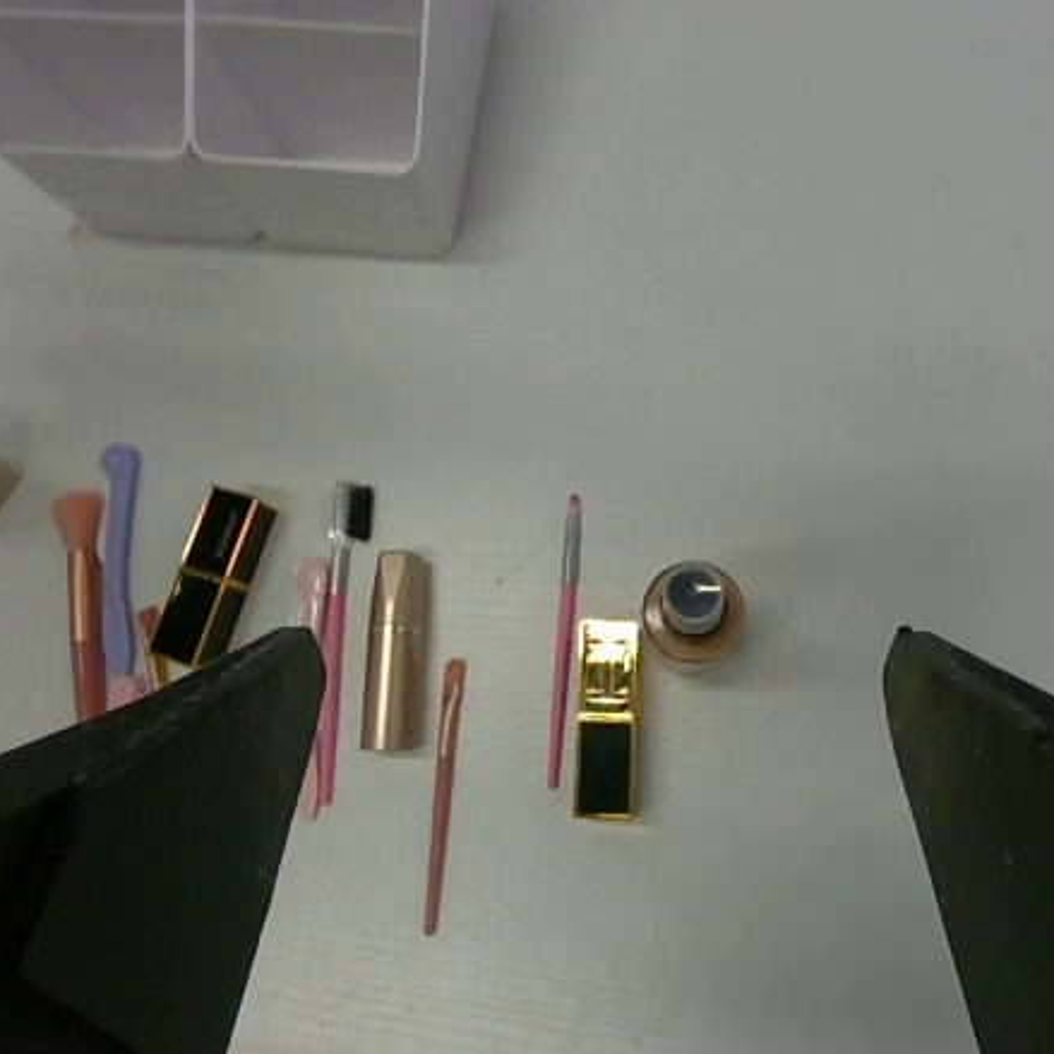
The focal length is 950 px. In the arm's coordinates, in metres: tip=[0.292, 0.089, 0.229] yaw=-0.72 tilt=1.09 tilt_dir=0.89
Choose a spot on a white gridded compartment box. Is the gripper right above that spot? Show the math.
White gridded compartment box: pixel (207, 92)
Spot straight below the gripper: (655, 706)
Gap right in the image: about -0.171 m
Gap up in the image: about 0.239 m
Image right, in the arm's axes = (cos(yaw), sin(yaw)) = (cos(-0.72), sin(-0.72)) = (0.752, -0.659)
Image up, in the arm's axes = (-sin(yaw), cos(yaw)) = (0.659, 0.752)
Move = gap right * image right + gap up * image up = -0.171 * (0.752, -0.659) + 0.239 * (0.659, 0.752) = (0.029, 0.292) m
New position = tip + move = (0.292, 0.089) + (0.029, 0.292) = (0.321, 0.381) m
Distance to move = sqrt(0.029^2 + 0.292^2) = 0.293 m
Lined up (within 0.02 m)? 0.293 >= 0.02, so no
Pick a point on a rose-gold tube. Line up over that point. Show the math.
Rose-gold tube: pixel (399, 601)
Spot straight below the gripper: (655, 706)
Gap right in the image: about -0.100 m
Gap up in the image: about 0.041 m
Image right, in the arm's axes = (cos(yaw), sin(yaw)) = (cos(-0.72), sin(-0.72)) = (0.752, -0.659)
Image up, in the arm's axes = (-sin(yaw), cos(yaw)) = (0.659, 0.752)
Move = gap right * image right + gap up * image up = -0.100 * (0.752, -0.659) + 0.041 * (0.659, 0.752) = (-0.048, 0.097) m
New position = tip + move = (0.292, 0.089) + (-0.048, 0.097) = (0.244, 0.186) m
Distance to move = sqrt((-0.048)^2 + 0.097^2) = 0.108 m
Already lined up (within 0.02 m)? 0.108 >= 0.02, so no
